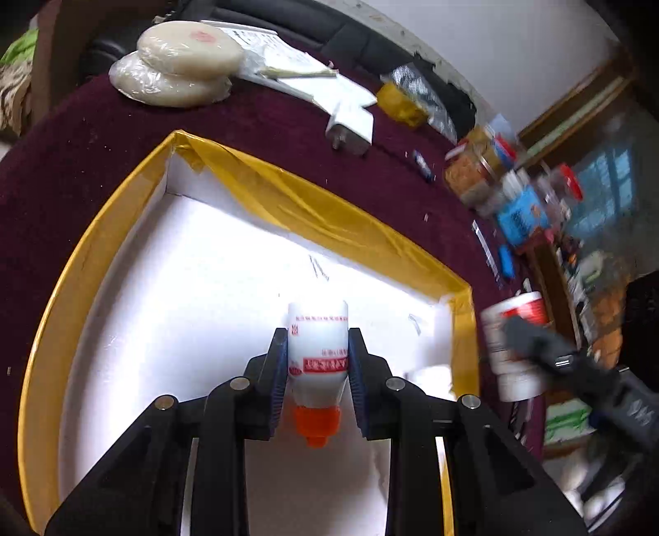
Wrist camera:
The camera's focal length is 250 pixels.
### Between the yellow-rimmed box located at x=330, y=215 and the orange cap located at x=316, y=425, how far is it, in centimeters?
10.9cm

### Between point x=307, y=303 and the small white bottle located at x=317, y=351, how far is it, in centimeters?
2.1cm

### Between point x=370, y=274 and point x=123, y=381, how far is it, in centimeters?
15.9cm

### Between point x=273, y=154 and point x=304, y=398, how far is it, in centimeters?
17.2cm

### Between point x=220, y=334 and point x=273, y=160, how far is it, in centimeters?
13.6cm

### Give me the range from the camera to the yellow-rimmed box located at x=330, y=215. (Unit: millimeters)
140mm

